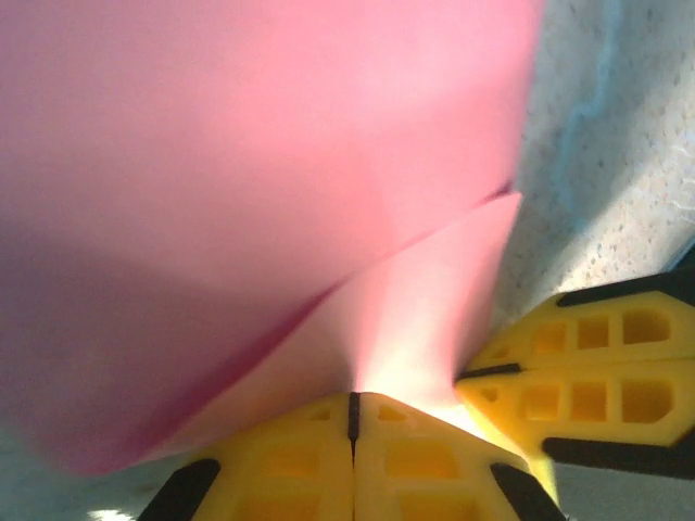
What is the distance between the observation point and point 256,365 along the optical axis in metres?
0.07

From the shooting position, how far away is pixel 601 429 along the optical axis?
9.1 centimetres

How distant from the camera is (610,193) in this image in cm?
14.8

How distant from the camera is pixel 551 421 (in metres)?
0.10

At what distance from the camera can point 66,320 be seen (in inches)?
1.89

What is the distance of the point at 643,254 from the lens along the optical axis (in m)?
0.22

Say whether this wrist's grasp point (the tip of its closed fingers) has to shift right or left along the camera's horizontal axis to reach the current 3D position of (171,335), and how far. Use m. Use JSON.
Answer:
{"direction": "left", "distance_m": 0.026}

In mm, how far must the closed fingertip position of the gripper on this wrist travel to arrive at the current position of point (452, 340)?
37

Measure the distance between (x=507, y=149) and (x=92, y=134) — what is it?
0.08 metres

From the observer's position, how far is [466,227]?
3.73 inches

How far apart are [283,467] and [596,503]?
0.08 meters

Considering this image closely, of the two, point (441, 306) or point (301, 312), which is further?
point (441, 306)

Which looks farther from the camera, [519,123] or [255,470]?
[519,123]

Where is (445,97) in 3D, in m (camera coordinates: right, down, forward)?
(0.017, -0.028, 0.073)

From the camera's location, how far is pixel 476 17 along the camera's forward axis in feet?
0.23

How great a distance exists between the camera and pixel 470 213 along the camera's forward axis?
0.307 feet

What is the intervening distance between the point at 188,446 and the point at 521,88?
0.09 meters

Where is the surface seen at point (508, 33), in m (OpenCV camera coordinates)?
(0.029, -0.041, 0.076)

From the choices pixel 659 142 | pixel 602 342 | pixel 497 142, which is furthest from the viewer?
pixel 659 142

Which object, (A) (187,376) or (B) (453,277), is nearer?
(A) (187,376)

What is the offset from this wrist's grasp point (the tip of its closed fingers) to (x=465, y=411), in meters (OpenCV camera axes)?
(0.039, 0.018, 0.051)

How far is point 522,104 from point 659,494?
0.272ft

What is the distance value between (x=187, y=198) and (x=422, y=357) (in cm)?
7.6

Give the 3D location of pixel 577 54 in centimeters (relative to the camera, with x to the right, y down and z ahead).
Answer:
(5.2, -4.6, 9.4)

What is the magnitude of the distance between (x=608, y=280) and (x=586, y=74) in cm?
12.8

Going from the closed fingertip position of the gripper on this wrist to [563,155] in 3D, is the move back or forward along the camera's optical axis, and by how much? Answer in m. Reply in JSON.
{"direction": "forward", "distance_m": 0.018}

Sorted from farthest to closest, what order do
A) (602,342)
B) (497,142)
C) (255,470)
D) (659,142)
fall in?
1. (659,142)
2. (602,342)
3. (497,142)
4. (255,470)
